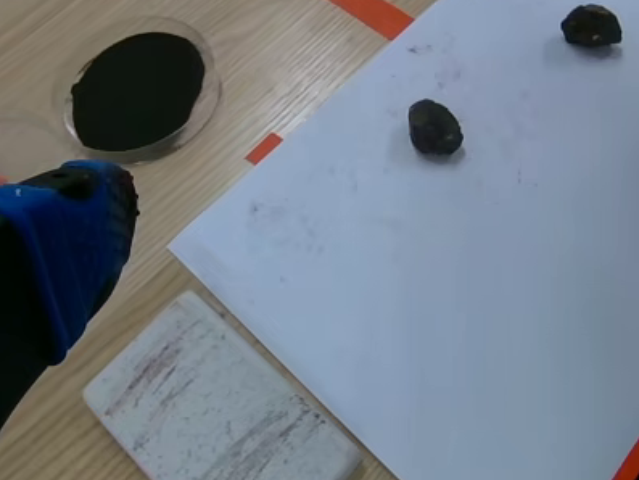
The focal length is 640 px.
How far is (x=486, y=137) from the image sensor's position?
31.0 cm

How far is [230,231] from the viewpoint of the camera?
0.306 meters

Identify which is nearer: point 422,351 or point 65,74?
point 422,351

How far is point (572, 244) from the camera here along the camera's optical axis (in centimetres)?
28.2

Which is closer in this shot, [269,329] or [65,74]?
[269,329]

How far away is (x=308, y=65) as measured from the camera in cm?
34.2

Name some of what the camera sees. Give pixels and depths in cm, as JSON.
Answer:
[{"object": "white paper sheet", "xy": [527, 234], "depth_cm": 28.7}]

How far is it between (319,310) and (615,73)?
19.5 cm

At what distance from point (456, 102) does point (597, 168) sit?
0.076 m

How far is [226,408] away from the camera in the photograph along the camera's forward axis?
0.855 ft

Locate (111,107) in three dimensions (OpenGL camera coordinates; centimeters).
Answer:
(-11.3, 7.2, -34.2)

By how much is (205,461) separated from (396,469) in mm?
75

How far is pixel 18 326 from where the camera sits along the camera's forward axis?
8.9 centimetres

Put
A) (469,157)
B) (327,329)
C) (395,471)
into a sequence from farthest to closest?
1. (469,157)
2. (327,329)
3. (395,471)

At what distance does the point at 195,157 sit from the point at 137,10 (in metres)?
0.116

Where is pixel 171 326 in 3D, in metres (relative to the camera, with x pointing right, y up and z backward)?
(-0.063, -0.037, -0.277)

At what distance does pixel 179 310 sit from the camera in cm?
27.9

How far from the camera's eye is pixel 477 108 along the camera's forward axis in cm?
31.7
